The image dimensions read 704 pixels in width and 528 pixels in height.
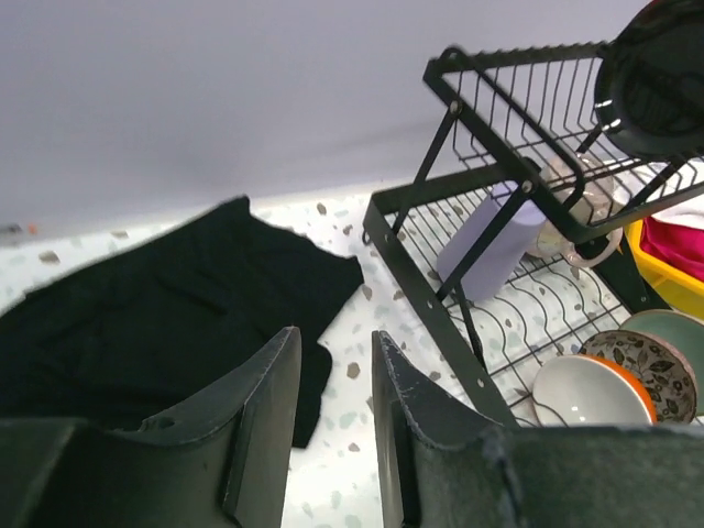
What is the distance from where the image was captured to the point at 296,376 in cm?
13.2

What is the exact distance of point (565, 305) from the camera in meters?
0.571

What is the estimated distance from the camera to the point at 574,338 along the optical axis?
54.3 centimetres

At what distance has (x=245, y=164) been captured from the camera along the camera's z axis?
53.2cm

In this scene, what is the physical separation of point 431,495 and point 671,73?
50.6cm

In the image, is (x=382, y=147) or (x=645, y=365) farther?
(x=382, y=147)

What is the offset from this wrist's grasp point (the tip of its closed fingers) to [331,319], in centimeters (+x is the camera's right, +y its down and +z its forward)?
(-2.3, 3.4, 33.5)

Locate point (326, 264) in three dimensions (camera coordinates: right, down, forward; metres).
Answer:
(-0.040, -0.004, 0.518)

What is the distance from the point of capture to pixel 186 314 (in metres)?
0.446

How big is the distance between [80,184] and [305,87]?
0.271m

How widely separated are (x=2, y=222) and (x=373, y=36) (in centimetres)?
45.9

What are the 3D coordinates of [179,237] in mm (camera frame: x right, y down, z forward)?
(-210, -36, 500)

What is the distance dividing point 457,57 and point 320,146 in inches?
9.36

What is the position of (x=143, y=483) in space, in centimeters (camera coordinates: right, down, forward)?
(-2.2, 2.2, 4.3)

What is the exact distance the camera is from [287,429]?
0.114m

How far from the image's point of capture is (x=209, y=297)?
45.4 cm

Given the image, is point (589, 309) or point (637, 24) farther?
point (589, 309)

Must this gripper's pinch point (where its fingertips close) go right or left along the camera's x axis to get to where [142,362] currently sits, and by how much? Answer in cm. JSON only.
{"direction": "left", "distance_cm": 18.3}

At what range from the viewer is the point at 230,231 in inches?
19.65

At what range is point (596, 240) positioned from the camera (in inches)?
22.33

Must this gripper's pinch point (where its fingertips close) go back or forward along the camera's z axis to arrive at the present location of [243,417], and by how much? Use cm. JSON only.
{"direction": "back", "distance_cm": 7.3}

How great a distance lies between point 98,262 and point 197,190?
143mm

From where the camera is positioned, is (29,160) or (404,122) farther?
(404,122)

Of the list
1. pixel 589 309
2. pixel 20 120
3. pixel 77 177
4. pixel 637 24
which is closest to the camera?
pixel 20 120

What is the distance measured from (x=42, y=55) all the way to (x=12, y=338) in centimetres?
24.4

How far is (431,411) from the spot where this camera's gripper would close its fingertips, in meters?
0.072

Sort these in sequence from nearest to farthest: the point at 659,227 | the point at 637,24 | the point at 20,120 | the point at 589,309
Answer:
the point at 20,120
the point at 637,24
the point at 589,309
the point at 659,227
